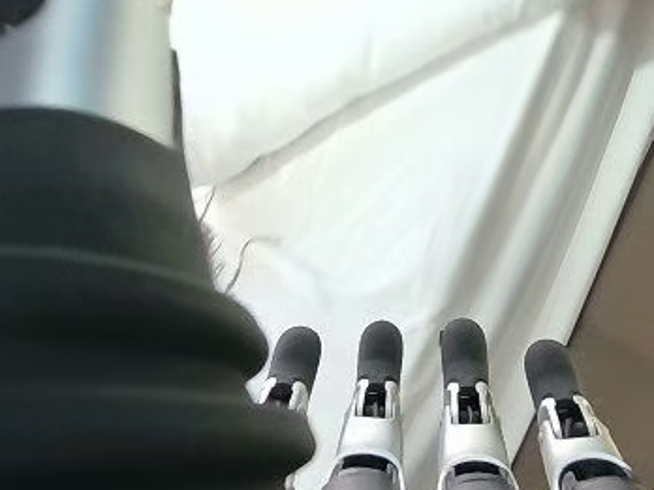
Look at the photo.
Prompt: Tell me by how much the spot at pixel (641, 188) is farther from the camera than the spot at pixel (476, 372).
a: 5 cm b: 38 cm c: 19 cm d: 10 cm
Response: b

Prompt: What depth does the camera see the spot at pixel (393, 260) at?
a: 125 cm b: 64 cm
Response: b

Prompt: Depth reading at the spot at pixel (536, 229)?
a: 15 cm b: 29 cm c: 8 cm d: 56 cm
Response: d

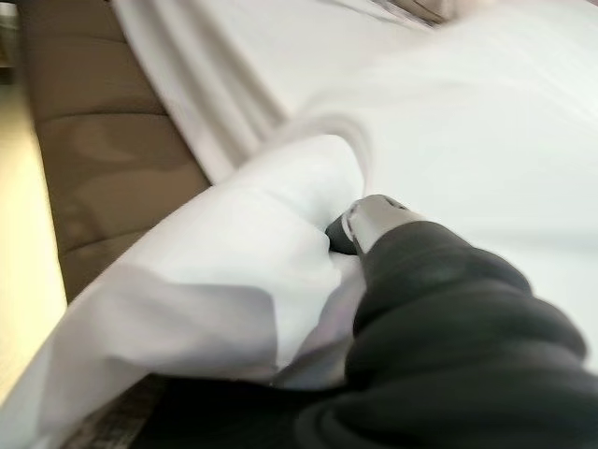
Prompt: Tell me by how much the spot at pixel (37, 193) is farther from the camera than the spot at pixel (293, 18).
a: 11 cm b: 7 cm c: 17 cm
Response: b

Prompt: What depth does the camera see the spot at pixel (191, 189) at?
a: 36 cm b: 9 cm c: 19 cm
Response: a

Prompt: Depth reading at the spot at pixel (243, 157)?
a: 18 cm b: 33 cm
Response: b

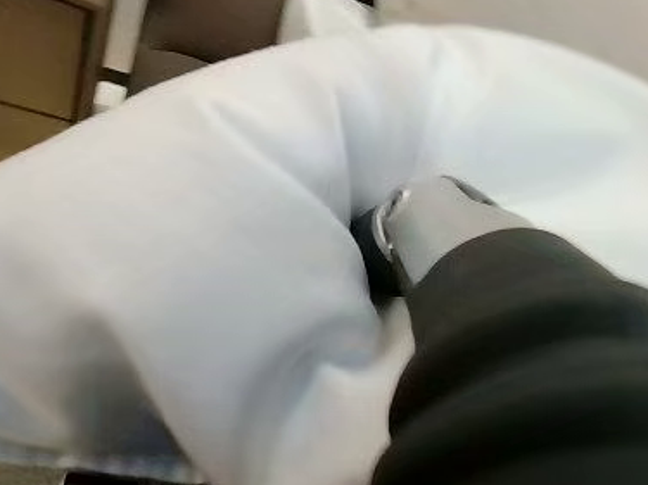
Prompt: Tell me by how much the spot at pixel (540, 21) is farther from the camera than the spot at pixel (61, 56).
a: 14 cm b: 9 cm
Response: b

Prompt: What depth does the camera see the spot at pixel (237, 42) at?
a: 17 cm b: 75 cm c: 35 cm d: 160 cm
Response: b

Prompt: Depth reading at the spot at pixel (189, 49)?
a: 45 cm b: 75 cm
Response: b

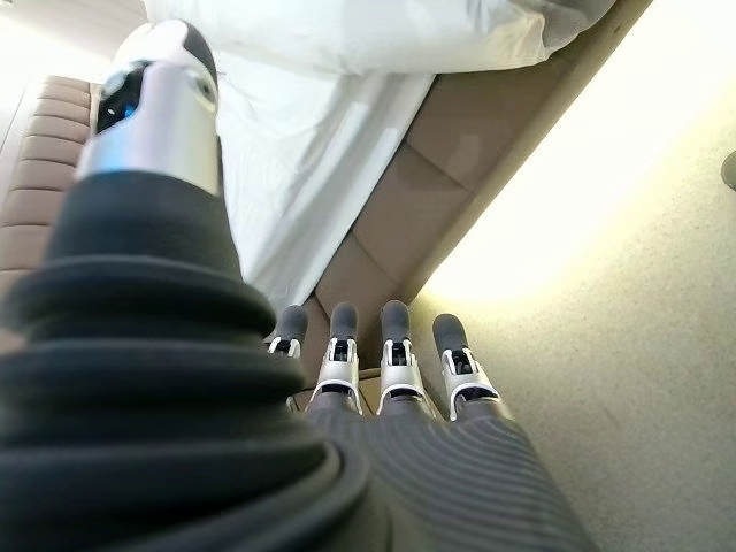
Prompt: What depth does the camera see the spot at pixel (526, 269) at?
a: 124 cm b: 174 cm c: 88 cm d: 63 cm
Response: d

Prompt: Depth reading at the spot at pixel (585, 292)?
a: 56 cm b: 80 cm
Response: a

